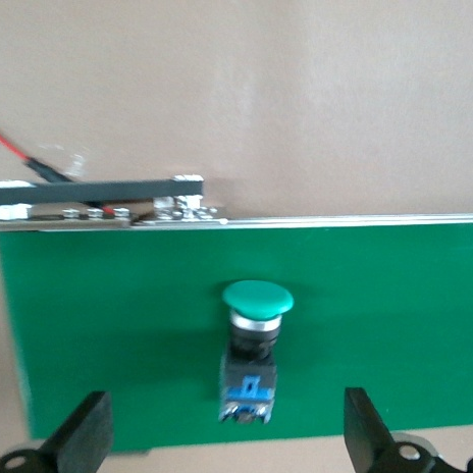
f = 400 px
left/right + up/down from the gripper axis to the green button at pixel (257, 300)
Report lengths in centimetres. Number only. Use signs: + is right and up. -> [+1.2, +2.8]
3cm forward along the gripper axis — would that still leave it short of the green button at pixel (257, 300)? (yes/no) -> Yes.
